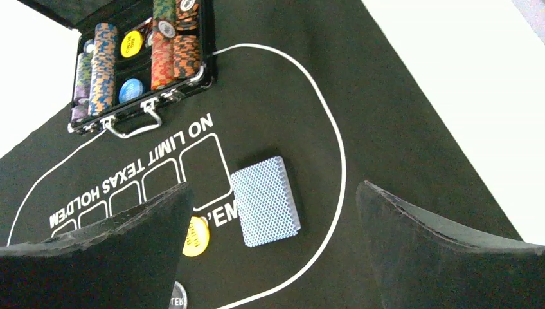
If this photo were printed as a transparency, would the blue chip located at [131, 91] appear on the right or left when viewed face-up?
left
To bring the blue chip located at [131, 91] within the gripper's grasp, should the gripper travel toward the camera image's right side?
no
